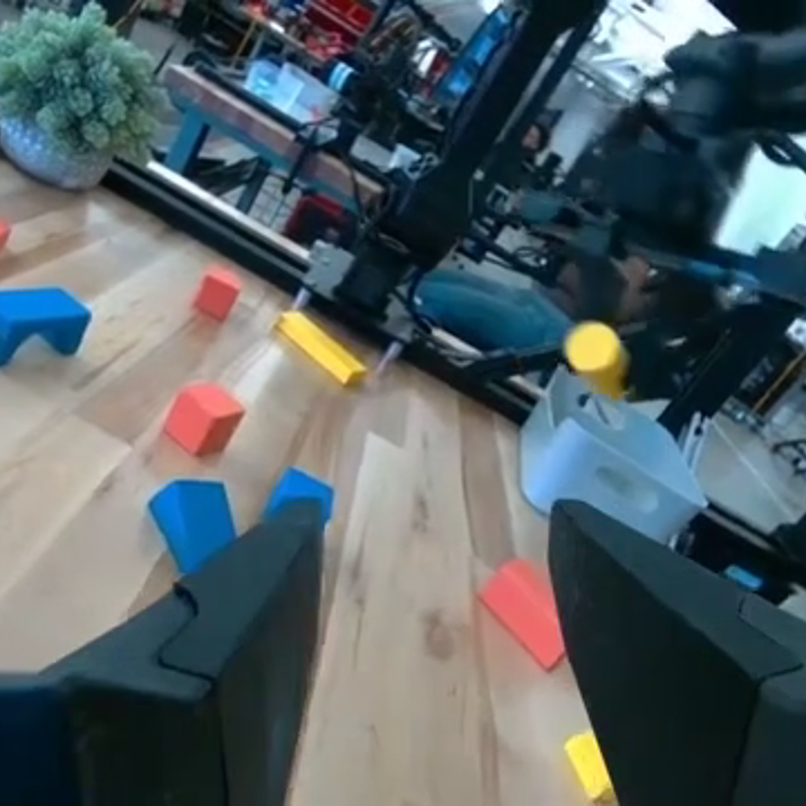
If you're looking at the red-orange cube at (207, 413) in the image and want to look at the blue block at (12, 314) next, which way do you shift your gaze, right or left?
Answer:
left
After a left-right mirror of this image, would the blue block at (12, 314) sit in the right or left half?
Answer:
right
